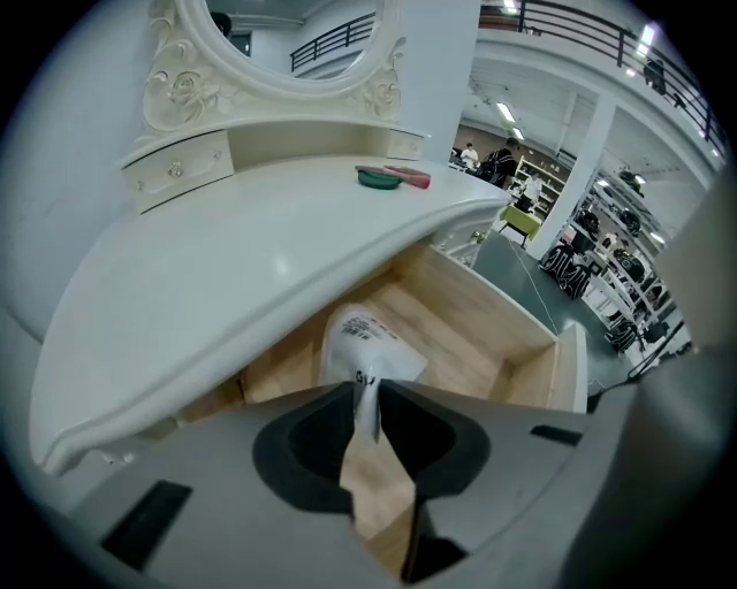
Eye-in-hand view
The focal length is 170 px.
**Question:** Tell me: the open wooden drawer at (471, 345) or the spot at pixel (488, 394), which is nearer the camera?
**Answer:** the spot at pixel (488, 394)

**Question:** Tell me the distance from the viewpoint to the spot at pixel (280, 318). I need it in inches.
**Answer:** 2.8 inches

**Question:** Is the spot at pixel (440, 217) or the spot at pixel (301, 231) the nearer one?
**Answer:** the spot at pixel (301, 231)

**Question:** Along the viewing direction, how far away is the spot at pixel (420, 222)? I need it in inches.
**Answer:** 5.5 inches

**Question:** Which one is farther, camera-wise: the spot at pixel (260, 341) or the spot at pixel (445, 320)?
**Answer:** the spot at pixel (445, 320)

